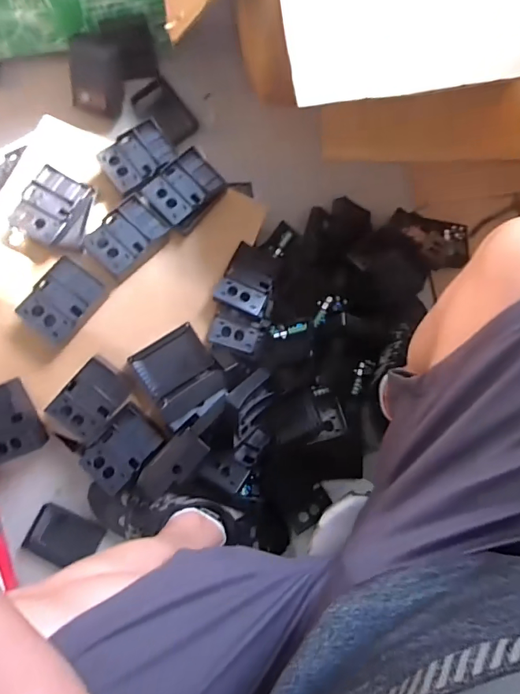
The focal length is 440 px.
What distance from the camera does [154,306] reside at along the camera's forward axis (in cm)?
79.0

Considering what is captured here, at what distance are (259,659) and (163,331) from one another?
1.724 feet

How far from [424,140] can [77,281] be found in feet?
2.40

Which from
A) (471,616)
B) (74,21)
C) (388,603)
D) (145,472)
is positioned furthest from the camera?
(74,21)

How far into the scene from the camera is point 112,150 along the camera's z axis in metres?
0.78

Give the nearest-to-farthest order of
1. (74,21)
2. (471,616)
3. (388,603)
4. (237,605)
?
(471,616), (388,603), (237,605), (74,21)

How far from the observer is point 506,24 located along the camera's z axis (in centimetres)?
59.6

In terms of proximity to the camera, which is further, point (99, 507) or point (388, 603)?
point (99, 507)

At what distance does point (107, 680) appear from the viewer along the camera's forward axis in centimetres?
33.9

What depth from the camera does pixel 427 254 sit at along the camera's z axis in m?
0.79

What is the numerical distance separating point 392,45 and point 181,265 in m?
0.45

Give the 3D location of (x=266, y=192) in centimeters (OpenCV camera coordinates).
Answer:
(1.2, -31.6, 91.2)

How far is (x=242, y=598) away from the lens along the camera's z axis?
1.457ft

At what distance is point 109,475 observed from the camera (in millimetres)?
736

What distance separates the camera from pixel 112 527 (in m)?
0.80

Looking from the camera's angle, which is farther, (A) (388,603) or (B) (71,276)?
(B) (71,276)

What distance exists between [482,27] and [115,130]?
66.3 cm

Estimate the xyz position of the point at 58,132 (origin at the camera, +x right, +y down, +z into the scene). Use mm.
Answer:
(-354, -376, 778)

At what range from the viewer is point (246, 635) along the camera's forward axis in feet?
1.37

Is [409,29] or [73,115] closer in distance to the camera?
[409,29]

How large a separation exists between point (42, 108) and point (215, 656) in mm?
925

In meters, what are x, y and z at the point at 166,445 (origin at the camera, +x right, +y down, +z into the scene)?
(-0.155, 0.163, 0.738)

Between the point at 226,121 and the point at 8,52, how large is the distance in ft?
1.40
